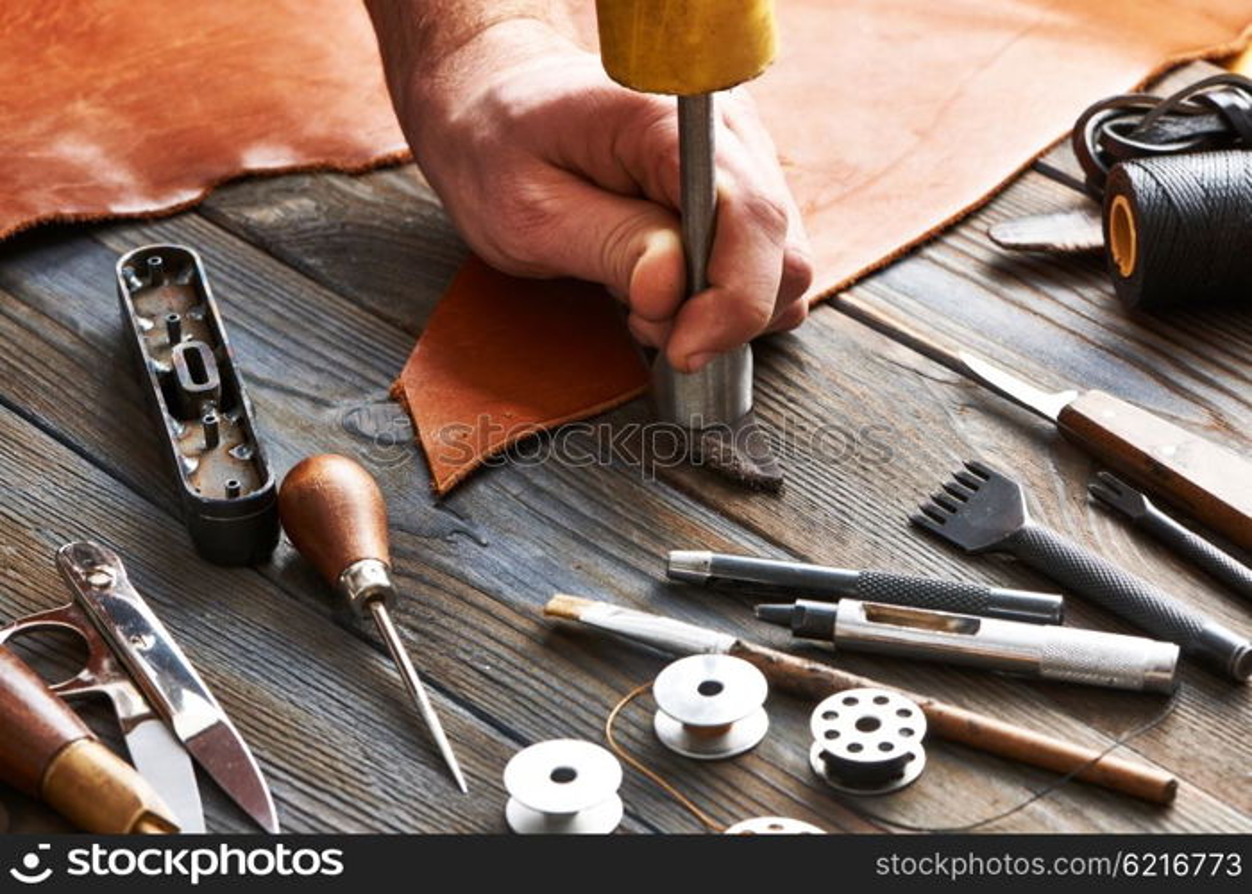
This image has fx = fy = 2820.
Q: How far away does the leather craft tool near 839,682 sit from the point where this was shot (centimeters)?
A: 69.7 centimeters or so.
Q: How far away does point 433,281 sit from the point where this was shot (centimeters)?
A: 86.9 centimeters or so.
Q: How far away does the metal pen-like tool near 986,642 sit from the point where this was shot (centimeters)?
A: 70.3 centimeters or so.
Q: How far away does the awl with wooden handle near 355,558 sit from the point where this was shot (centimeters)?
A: 72.4 centimeters or so.
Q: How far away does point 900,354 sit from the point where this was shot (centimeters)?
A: 82.7 centimeters or so.
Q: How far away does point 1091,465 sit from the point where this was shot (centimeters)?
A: 77.6 centimeters or so.
